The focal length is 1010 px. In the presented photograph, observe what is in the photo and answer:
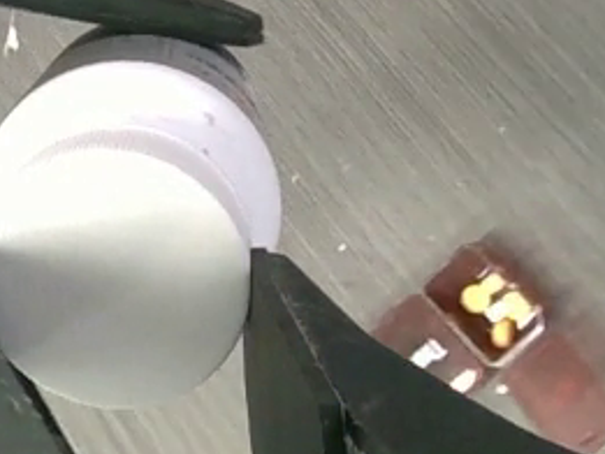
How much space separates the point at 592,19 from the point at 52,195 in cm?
28.5

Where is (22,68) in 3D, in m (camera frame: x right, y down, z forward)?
(-0.139, -0.079, 0.479)

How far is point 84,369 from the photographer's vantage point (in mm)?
143

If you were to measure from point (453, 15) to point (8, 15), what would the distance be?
223mm

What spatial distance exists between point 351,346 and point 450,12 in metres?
0.31

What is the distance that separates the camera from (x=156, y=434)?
0.46m

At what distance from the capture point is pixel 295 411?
8.8cm

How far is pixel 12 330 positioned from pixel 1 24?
0.38 m

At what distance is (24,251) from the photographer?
0.440ft

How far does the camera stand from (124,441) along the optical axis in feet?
1.55

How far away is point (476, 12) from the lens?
388 millimetres

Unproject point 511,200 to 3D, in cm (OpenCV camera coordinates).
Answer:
(7.5, -1.1, 39.0)

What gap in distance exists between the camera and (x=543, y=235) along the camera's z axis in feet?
1.27

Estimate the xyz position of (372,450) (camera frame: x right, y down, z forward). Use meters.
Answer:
(0.005, 0.016, 0.078)

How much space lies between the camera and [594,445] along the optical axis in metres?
0.38

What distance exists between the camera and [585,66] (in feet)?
1.23

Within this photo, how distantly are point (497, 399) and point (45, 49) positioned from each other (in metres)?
0.26
